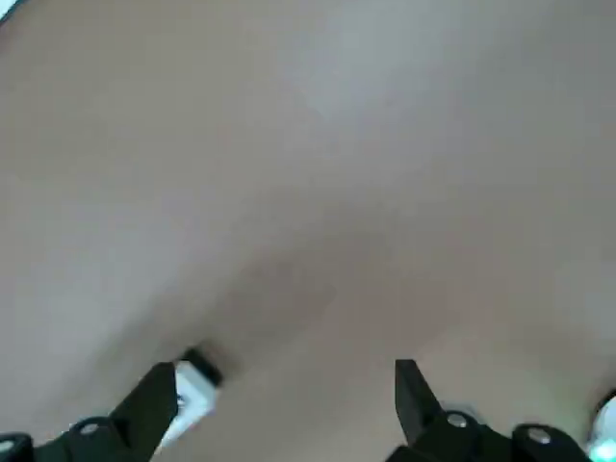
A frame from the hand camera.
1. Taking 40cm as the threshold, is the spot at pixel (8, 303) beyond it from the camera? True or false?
true
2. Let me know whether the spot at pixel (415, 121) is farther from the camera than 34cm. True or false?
true
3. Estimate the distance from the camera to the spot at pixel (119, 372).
57.1cm
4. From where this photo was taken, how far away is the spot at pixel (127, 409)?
10.7cm
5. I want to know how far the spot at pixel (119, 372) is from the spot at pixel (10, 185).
31.1cm
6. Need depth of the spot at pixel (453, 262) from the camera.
51.8cm
